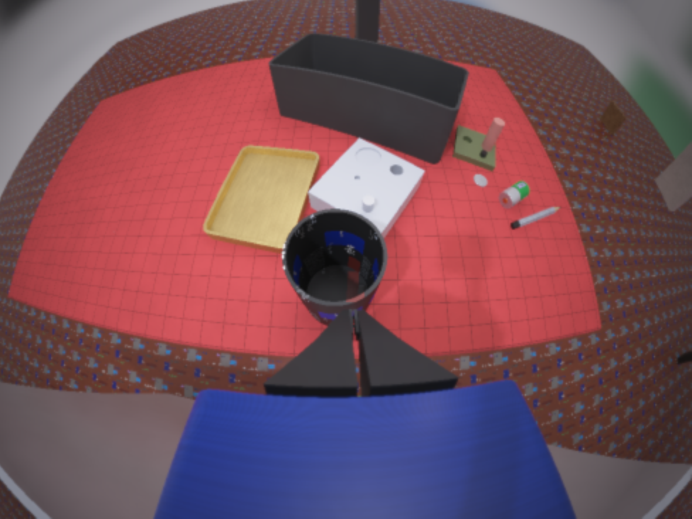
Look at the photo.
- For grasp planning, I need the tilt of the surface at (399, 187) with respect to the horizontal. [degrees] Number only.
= 0
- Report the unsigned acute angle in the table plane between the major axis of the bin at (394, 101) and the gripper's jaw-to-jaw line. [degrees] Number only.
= 27
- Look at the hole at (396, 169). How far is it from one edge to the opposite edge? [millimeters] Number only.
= 18
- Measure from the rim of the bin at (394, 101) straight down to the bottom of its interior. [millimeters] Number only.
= 100
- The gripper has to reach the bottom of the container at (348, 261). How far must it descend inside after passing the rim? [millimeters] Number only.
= 111
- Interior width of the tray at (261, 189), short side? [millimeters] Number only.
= 114
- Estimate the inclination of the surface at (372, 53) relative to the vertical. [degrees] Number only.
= 0
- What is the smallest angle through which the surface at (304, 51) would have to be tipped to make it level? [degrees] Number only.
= 90
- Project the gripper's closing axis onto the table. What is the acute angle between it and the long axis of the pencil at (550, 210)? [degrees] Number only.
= 17
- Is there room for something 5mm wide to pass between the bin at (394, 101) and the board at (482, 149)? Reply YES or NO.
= YES
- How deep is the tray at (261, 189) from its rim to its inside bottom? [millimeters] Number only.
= 14
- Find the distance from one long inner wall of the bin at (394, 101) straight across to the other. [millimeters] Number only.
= 128
